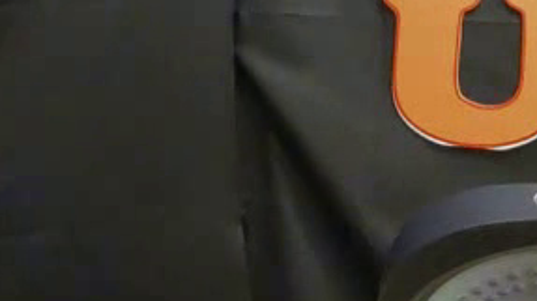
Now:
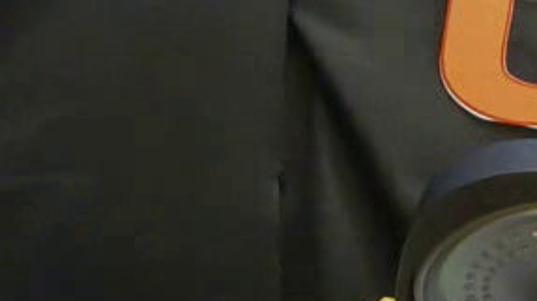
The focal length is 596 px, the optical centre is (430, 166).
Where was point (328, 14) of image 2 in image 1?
[275, 50]
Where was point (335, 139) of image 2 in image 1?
[295, 174]
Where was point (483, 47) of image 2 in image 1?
[435, 72]
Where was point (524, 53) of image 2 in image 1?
[477, 75]
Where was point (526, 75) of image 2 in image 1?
[481, 97]
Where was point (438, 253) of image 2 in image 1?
out of view
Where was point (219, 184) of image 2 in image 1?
[183, 229]
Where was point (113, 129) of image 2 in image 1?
[70, 184]
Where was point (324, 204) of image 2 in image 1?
[290, 241]
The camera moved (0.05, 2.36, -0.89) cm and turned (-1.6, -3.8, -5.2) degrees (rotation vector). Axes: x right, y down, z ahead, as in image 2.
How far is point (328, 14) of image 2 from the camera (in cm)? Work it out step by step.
Match in image 1: (275, 50)
Lens distortion: too large to triangulate
Depth by eye: about 96.6 cm
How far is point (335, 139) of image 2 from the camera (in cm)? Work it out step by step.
Match in image 1: (295, 174)
Lens distortion: small
Without the rotation = (295, 174) rotated by (1.6, 3.8, 5.2) degrees = (337, 147)
Shift in y = 147 - 139 = 8 px, too small to triangulate
Depth by eye: about 102.6 cm
